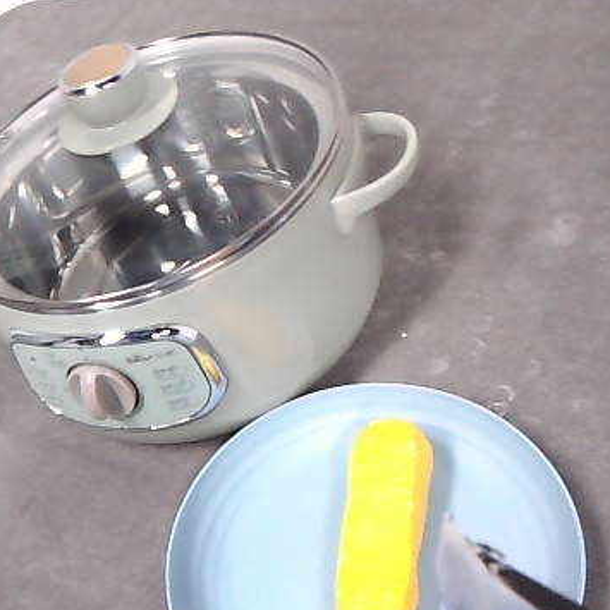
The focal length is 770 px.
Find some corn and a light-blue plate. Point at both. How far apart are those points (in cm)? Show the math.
Corn: at (390, 452), depth ≈ 38.5 cm
Light-blue plate: at (250, 571), depth ≈ 41.0 cm
Offset across the image ≈ 9.4 cm
Depth offset = 41.0 − 38.5 = 2.5 cm
Straight-line distance = √(offset across the image² + depth offset²) = √(9.4² + 2.5²) = 9.7 cm
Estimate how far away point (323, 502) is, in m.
0.421
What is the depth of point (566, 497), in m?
0.361
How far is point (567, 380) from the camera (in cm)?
42.4
